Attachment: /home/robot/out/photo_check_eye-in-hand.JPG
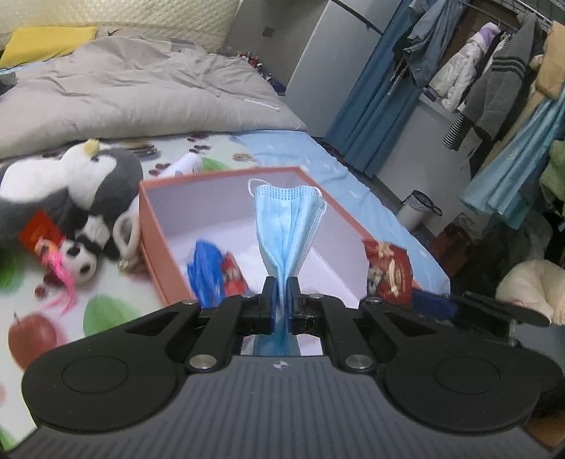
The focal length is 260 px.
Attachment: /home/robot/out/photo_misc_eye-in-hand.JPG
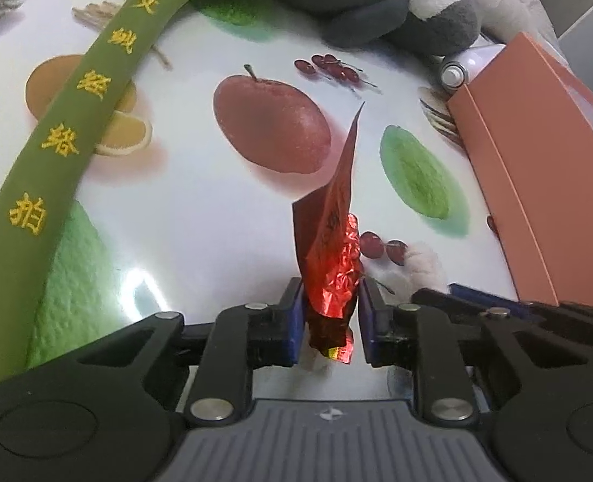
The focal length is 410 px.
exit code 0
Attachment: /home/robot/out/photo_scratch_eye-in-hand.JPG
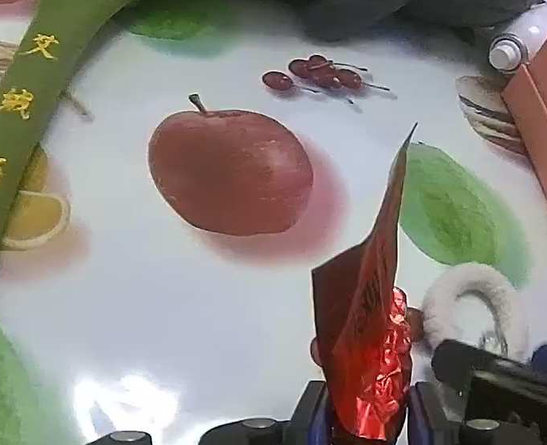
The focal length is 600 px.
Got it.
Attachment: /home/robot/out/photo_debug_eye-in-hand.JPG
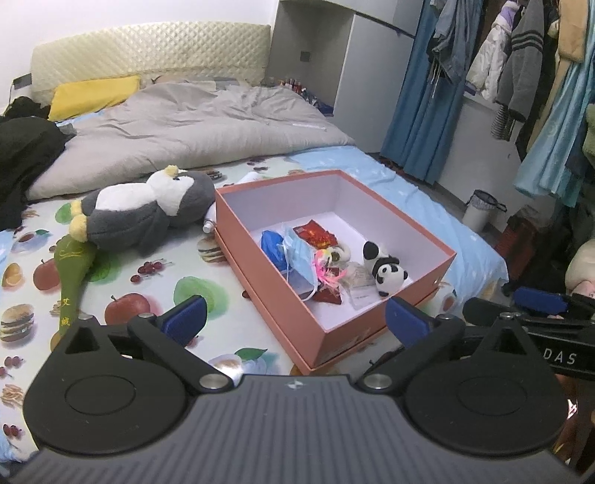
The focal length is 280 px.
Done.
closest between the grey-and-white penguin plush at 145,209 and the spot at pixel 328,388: The spot at pixel 328,388.
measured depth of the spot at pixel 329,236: 57.9 centimetres.
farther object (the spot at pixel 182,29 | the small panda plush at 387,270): The spot at pixel 182,29.
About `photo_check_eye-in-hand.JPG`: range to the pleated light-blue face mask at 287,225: 18.0 centimetres.
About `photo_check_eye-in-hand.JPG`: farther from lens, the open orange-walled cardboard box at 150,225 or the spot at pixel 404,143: The spot at pixel 404,143.
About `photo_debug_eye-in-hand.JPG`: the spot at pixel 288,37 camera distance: 184.7 centimetres.
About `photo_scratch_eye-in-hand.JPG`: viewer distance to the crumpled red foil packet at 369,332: 14.4 centimetres.
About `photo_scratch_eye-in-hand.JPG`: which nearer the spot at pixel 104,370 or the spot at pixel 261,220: The spot at pixel 104,370.
